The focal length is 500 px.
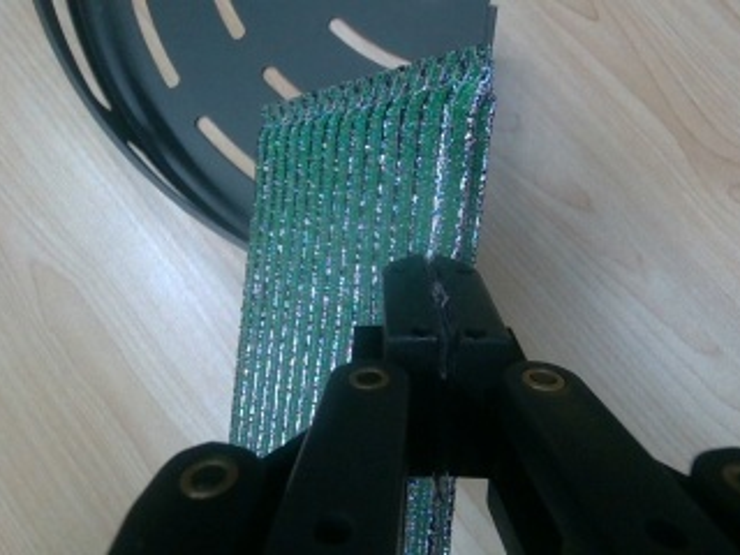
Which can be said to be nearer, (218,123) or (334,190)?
(334,190)

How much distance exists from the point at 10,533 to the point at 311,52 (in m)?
0.271

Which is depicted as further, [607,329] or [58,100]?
[58,100]

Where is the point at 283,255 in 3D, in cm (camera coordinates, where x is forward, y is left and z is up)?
(16.0, 2.7, 0.7)

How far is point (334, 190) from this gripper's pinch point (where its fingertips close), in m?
0.048

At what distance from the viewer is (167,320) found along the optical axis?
0.241m

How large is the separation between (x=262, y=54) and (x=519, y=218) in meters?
0.147

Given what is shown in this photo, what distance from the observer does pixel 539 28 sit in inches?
9.29

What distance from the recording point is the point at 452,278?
0.323 feet

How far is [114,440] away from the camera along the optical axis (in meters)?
0.239

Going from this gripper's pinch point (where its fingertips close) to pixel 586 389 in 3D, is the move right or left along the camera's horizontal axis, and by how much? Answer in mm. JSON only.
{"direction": "right", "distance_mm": 20}

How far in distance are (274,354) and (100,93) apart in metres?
0.168

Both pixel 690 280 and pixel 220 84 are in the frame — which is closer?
pixel 690 280

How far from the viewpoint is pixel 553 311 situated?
8.89 inches

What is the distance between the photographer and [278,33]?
246mm

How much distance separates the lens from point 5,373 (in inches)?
9.68

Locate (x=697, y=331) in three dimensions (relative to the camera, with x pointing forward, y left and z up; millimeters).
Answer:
(220, -146, -24)

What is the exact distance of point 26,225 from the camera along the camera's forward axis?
0.824ft

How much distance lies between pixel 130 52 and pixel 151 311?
5.13 inches

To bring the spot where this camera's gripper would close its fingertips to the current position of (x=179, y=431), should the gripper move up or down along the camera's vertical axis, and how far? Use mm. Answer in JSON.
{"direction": "down", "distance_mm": 66}

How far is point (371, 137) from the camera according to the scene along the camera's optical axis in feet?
0.429

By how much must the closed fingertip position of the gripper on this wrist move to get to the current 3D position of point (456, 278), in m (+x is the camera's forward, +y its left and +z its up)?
(-0.014, -0.007, 0.006)

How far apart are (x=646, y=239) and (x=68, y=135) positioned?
283mm

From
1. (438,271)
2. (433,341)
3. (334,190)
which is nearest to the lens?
(433,341)

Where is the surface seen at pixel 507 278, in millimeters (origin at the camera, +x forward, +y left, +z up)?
(229, -63, -1)

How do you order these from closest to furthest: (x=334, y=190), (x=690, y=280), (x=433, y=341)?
(x=433, y=341)
(x=334, y=190)
(x=690, y=280)

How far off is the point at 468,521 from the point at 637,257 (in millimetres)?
140
